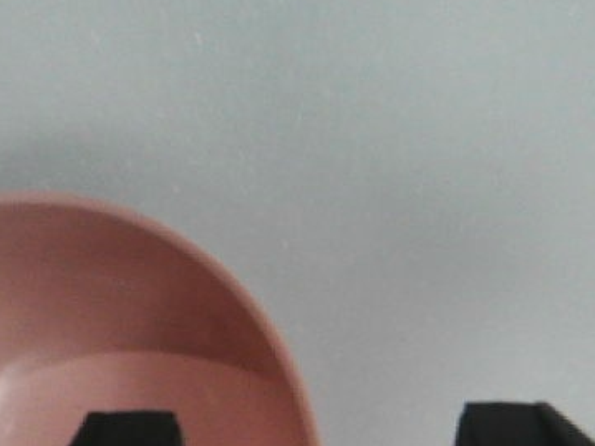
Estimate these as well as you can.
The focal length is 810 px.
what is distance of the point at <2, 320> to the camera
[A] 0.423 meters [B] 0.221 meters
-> B
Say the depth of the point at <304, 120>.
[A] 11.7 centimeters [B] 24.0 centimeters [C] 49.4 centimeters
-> B
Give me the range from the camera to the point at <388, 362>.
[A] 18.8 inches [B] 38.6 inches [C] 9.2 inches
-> C
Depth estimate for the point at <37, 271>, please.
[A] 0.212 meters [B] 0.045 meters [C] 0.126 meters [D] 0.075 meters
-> A
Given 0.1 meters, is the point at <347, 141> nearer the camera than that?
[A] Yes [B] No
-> B
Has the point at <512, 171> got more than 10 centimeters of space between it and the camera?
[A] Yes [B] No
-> A
